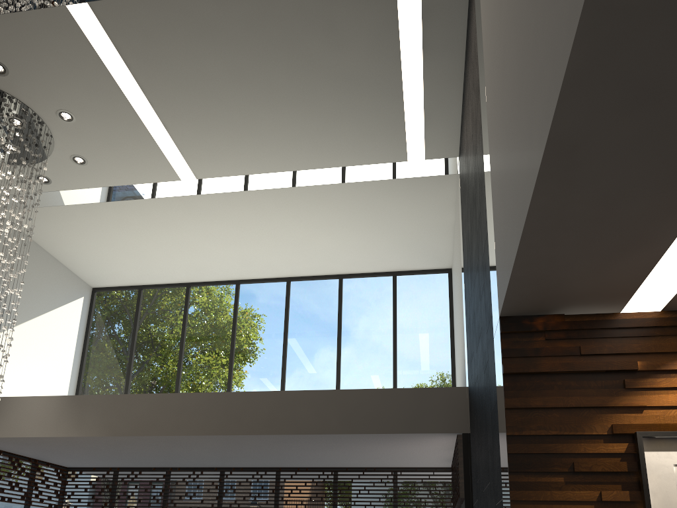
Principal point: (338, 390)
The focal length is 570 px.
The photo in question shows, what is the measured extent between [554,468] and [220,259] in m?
7.13

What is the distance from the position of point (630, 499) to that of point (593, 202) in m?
1.43

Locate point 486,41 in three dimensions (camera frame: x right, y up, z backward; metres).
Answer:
(0.89, 2.09, -3.41)

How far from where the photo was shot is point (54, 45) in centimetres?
519

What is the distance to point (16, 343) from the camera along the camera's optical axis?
26.5 ft

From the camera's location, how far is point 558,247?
2394 mm

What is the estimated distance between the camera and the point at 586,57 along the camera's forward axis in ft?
4.92

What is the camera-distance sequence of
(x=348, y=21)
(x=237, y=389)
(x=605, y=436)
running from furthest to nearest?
(x=237, y=389) → (x=348, y=21) → (x=605, y=436)

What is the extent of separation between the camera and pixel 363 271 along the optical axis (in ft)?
29.9

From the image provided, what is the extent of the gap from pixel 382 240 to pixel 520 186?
605cm

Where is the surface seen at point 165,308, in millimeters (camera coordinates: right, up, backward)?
(-2908, 1386, -9590)

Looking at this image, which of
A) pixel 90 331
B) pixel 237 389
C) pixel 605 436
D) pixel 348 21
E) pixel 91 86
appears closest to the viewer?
pixel 605 436

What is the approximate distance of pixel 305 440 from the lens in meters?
6.44

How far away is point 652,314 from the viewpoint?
2966 mm

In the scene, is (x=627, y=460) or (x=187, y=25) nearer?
(x=627, y=460)

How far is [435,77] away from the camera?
17.8ft

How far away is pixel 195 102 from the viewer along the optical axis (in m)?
5.80

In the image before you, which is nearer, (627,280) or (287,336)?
(627,280)

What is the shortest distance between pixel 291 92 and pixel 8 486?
629 cm

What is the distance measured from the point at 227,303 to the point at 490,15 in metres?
6.83

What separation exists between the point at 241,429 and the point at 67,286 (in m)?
4.92

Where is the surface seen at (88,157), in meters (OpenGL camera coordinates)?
(-2.91, 2.72, -6.64)
